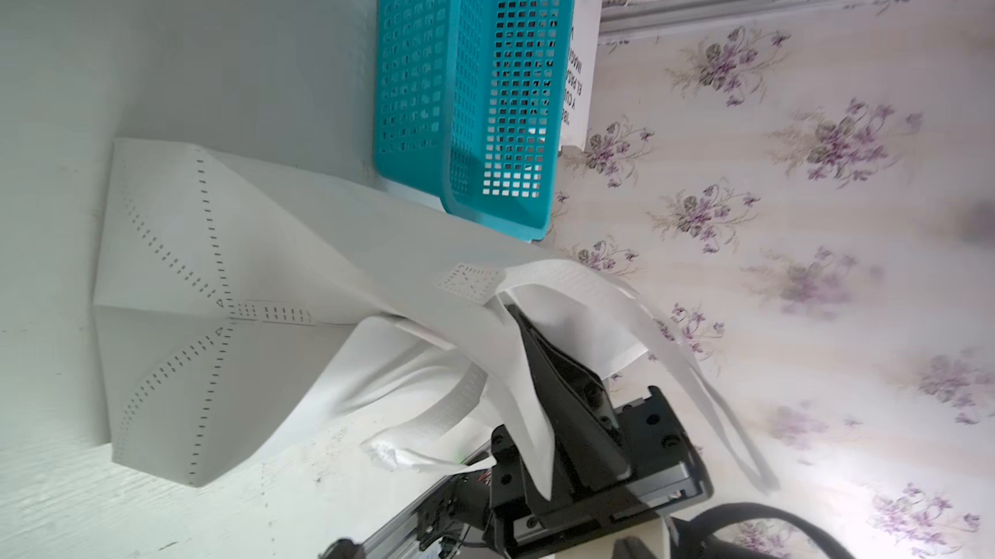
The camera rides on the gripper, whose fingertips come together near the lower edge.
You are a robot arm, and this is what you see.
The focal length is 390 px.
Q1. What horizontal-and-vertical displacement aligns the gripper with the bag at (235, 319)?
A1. 12.9 cm to the left and 0.6 cm up

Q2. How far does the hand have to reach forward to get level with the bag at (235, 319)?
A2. Roughly 11.6 cm

